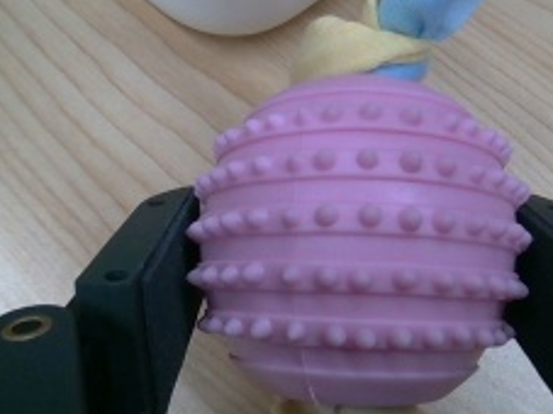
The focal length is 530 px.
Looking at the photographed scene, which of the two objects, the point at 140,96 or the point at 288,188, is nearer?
the point at 288,188

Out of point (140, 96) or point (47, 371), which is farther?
point (140, 96)

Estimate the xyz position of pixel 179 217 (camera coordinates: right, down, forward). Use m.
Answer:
(-0.016, 0.002, 0.091)

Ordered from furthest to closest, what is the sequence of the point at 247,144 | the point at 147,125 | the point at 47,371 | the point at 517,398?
the point at 147,125, the point at 517,398, the point at 247,144, the point at 47,371

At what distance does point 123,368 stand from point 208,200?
2.9 centimetres

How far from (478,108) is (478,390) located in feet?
0.285

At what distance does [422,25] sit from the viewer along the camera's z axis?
0.289 feet

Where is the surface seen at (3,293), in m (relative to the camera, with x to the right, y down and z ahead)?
(-0.073, 0.023, 0.147)

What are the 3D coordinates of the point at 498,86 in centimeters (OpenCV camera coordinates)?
(7.3, -4.0, 17.0)

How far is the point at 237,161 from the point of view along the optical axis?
8.0 centimetres

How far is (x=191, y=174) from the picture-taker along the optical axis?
0.158 m

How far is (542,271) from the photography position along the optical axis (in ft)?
0.271

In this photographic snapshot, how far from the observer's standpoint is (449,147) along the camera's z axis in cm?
7.7

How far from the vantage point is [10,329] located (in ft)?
0.225

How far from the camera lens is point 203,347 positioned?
0.142 meters

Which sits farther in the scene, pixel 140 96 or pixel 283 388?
pixel 140 96

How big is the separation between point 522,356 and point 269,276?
0.103m

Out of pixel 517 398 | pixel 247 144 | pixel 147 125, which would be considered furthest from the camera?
pixel 147 125

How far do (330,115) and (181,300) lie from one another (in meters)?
0.038

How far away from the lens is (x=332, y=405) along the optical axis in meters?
0.076

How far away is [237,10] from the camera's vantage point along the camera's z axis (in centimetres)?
15.0

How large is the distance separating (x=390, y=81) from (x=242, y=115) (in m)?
0.090

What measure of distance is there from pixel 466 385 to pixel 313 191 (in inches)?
3.79
